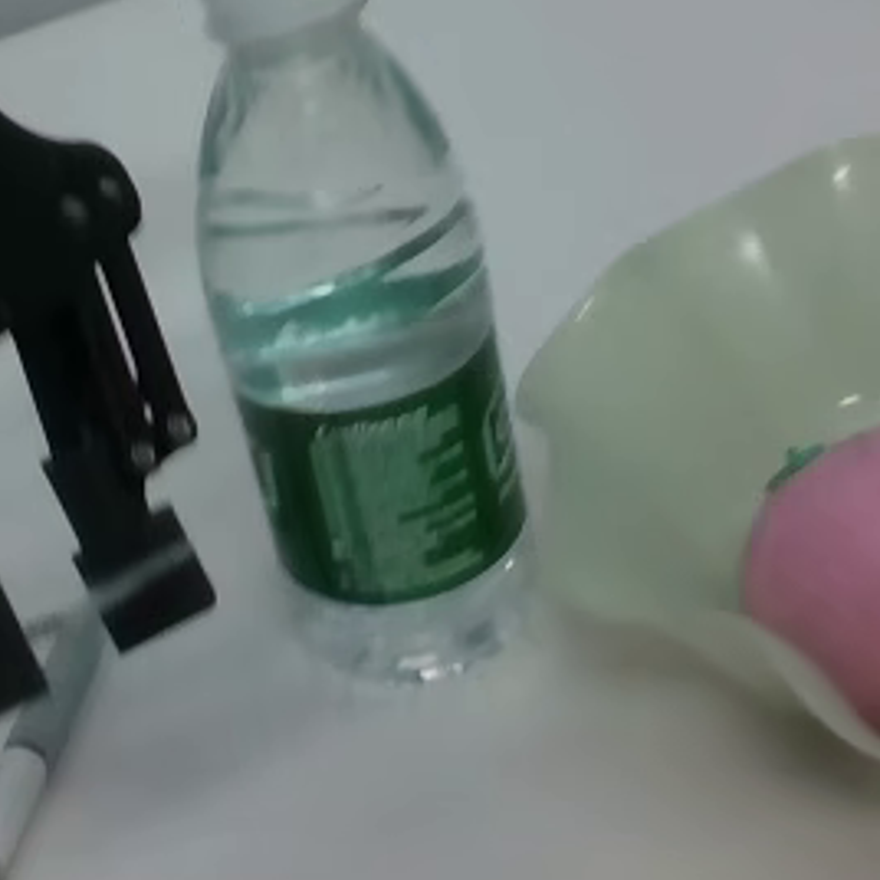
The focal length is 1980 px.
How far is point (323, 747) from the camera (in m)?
0.447
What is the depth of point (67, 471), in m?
0.364
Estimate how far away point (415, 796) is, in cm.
42.8
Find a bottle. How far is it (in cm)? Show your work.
Pixel: (339, 244)
Endpoints: (216, 321), (480, 254)
Size in the image = sqrt((480 - 216)^2 + (321 - 254)^2) = 272 px
Real size: about 5.7 cm
Depth = focal length * real size / size in the image = 1980 * 5.7 / 272 = 41.5 cm
